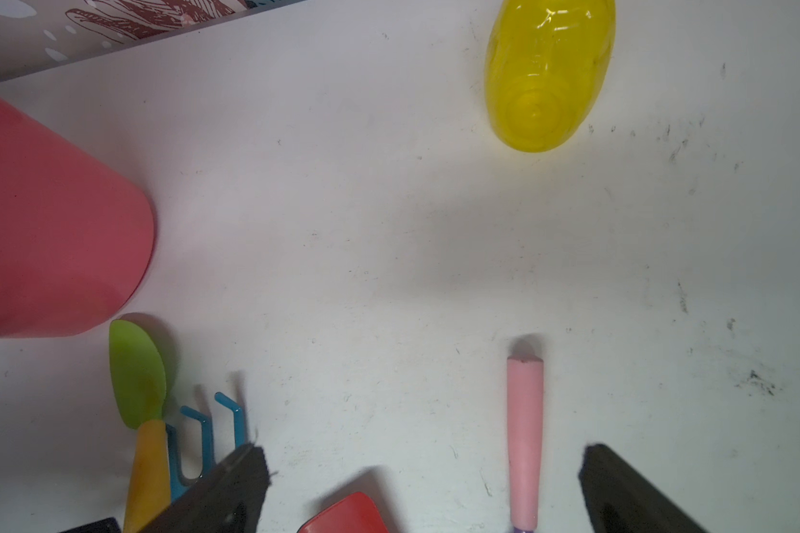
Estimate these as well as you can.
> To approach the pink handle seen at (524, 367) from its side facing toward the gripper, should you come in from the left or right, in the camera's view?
left
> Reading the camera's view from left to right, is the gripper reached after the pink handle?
no
